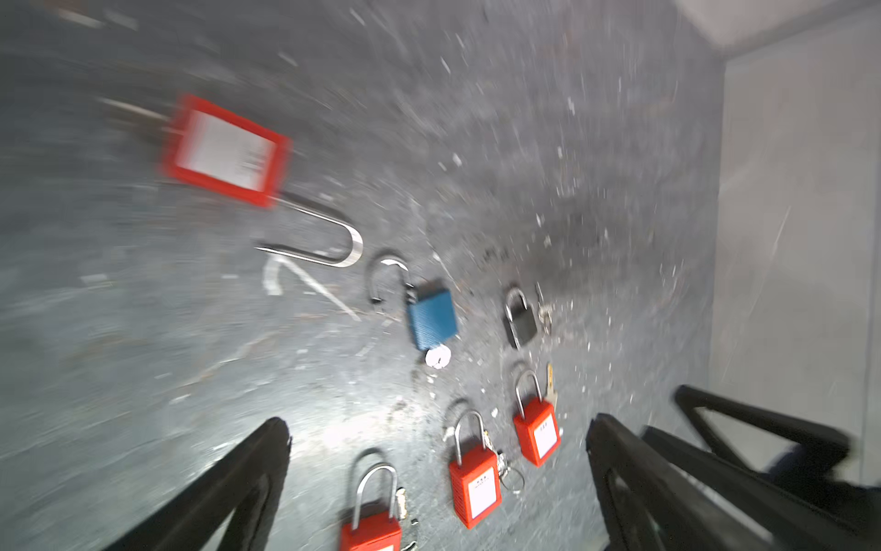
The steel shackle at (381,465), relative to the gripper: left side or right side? left
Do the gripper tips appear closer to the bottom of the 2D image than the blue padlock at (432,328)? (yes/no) yes
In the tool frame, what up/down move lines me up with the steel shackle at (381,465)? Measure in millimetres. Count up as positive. -143
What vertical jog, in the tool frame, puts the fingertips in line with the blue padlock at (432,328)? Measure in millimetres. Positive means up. -62
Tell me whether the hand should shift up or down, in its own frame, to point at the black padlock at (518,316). down
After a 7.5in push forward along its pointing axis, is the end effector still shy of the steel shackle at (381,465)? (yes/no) no
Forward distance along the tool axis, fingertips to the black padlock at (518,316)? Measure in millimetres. 177
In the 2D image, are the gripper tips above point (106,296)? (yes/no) no
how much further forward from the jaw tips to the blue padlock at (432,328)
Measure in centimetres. 13.0
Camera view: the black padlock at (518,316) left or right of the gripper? right
